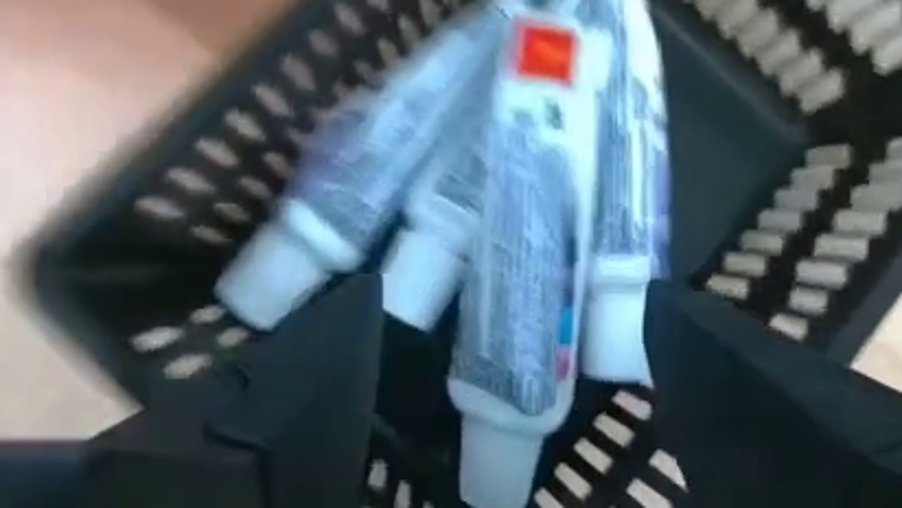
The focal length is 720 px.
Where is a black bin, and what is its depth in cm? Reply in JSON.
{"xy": [852, 86], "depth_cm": 16.7}
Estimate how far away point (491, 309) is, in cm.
13.8
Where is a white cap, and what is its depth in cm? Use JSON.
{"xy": [498, 449], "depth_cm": 14.2}
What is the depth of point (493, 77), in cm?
13.5
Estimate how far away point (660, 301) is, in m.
0.102
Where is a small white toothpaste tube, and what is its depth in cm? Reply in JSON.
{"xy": [513, 377], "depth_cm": 13.9}
